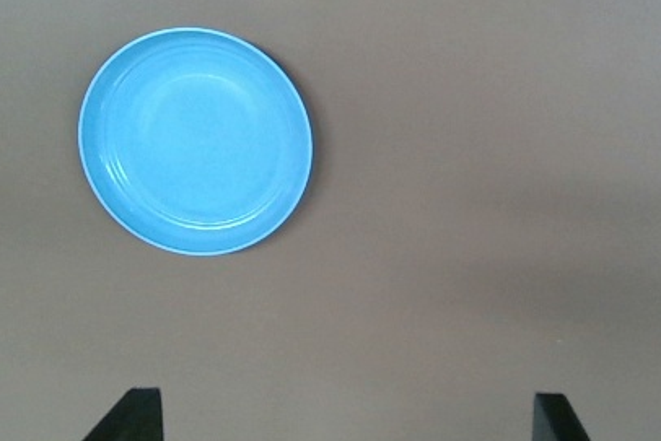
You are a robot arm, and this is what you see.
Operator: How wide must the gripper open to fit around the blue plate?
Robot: 7.8 inches
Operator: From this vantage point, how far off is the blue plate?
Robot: 21.6 inches
